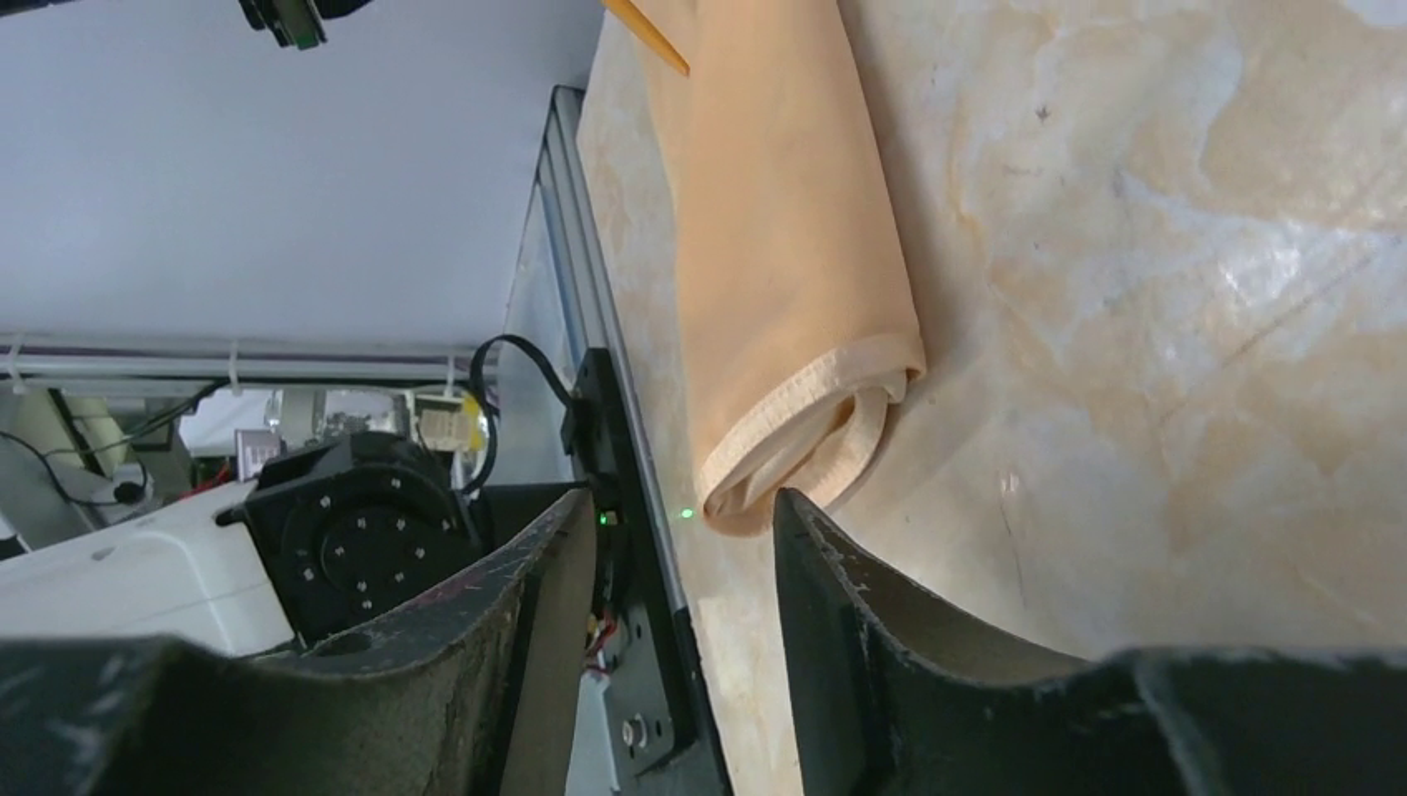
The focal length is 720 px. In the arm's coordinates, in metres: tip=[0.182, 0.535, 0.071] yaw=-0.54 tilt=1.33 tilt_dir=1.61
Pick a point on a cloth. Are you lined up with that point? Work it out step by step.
Cloth: at (798, 322)
Spot straight below the gripper: (891, 497)
Offset right in the image ≈ 0.006 m (as if seen from straight overhead; perspective puts the point's pixel left of the landing spot)
Offset up in the image ≈ 0.039 m
Image right, in the arm's axes = (cos(yaw), sin(yaw)) = (cos(-0.54), sin(-0.54)) = (0.858, -0.514)
Image up, in the arm's axes = (-sin(yaw), cos(yaw)) = (0.514, 0.858)
Move = offset right × image right + offset up × image up = 0.006 × (0.858, -0.514) + 0.039 × (0.514, 0.858) = (0.025, 0.030) m
New position = tip + move = (0.182, 0.535) + (0.025, 0.030) = (0.207, 0.565) m
Length of the move = √(0.025² + 0.030²) = 0.039 m
Lined up (within 0.02 m)? 0.039 ≥ 0.02, so no
